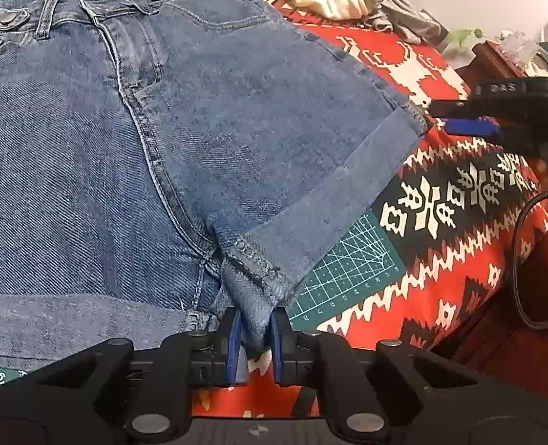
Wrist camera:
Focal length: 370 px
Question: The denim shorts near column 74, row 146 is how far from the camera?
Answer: Approximately 19.6 cm

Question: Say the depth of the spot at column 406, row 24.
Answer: Approximately 45.0 cm

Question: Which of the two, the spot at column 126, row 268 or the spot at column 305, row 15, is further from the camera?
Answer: The spot at column 305, row 15

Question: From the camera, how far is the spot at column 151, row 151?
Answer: Approximately 21.0 cm

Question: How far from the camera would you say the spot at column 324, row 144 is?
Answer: Approximately 26.4 cm

